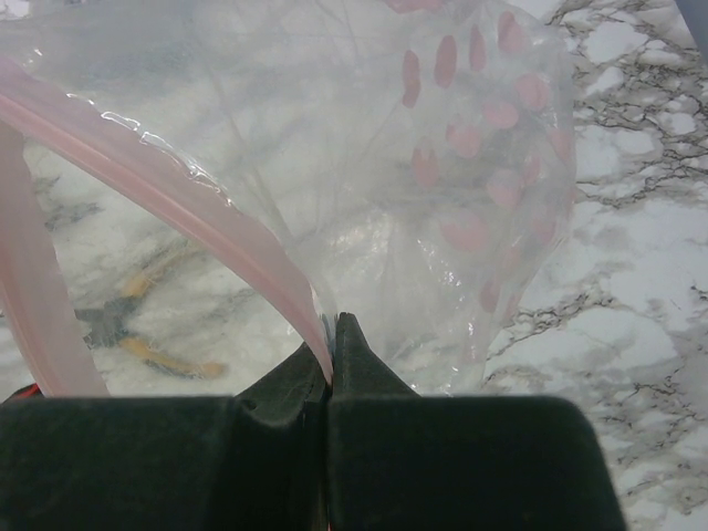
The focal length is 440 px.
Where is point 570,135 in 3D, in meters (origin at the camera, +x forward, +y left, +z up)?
(0.372, -0.184, 0.114)

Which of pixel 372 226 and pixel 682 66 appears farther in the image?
pixel 682 66

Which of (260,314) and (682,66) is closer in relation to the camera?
(260,314)

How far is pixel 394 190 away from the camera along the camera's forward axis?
0.353 metres

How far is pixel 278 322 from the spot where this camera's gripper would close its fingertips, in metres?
0.209

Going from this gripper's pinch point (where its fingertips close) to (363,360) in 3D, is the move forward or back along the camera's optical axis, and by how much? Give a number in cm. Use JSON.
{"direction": "back", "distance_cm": 4.7}

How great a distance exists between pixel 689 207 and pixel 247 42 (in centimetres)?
40.7

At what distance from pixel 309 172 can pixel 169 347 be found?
182 millimetres

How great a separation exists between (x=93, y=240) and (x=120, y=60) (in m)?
0.167

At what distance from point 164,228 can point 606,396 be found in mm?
380

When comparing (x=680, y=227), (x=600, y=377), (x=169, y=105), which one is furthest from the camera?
(x=169, y=105)

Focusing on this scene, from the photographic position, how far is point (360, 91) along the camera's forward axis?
375mm

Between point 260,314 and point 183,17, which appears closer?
point 260,314

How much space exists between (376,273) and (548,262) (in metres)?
0.139

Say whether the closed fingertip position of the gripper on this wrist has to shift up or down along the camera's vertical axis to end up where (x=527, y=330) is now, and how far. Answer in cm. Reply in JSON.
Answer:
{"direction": "down", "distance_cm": 2.9}

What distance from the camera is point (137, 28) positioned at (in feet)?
1.286

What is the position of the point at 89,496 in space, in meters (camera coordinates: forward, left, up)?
(0.030, 0.018, -0.016)

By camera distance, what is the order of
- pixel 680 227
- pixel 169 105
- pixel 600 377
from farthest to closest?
pixel 169 105 > pixel 680 227 > pixel 600 377

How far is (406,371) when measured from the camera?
330mm

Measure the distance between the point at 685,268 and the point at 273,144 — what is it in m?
0.349

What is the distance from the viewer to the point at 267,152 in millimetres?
365

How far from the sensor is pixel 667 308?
13.17 inches

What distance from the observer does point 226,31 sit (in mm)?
394

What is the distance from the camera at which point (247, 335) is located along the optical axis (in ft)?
1.138

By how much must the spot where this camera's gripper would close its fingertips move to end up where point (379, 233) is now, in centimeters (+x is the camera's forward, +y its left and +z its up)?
(19.8, -2.4, 4.7)

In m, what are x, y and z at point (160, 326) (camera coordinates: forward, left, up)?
(0.352, 0.160, -0.048)

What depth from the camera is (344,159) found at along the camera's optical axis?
36.2 centimetres
